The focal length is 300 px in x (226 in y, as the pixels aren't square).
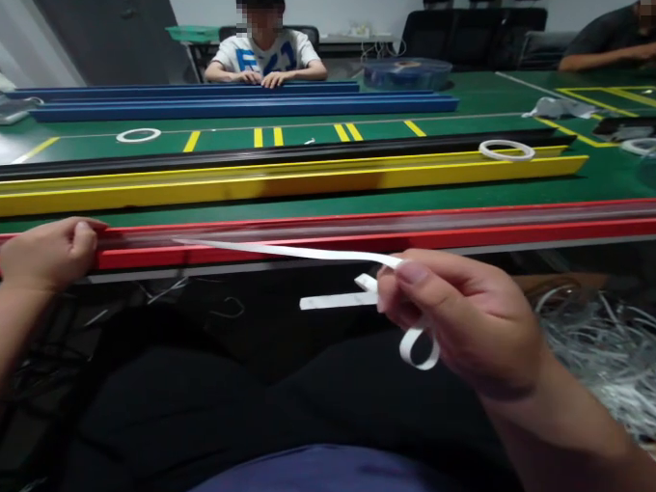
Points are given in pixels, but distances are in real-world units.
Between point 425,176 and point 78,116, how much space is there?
41.62 inches

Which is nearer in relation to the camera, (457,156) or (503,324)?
(503,324)

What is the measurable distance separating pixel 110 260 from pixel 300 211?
28.8 centimetres

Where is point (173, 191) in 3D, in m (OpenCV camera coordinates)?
(-0.278, -0.130, 0.512)

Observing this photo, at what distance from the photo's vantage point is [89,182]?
0.516 m

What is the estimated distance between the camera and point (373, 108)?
2.932 feet

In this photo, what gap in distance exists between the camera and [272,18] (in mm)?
976

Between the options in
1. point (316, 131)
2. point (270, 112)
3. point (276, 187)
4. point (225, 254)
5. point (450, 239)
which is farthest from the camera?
point (270, 112)

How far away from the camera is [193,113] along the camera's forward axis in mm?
854

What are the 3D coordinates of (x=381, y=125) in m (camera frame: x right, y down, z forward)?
(0.156, -0.458, 0.803)

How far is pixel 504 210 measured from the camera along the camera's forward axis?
18.33 inches

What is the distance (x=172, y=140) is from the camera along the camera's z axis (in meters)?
0.723

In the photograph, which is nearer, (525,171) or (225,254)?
(225,254)

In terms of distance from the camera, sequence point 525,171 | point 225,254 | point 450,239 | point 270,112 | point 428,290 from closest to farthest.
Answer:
point 428,290 → point 225,254 → point 450,239 → point 525,171 → point 270,112

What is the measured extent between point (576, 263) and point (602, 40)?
4.514 feet

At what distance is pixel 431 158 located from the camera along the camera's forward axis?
0.559 meters

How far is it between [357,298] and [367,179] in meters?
0.385

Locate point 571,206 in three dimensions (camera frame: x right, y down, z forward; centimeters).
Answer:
(38.6, -8.6, 48.4)

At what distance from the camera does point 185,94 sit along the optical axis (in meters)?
0.957

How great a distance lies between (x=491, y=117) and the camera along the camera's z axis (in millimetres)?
860

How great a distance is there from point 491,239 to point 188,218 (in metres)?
0.485

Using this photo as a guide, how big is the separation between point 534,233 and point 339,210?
0.305 metres

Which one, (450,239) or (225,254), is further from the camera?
(450,239)
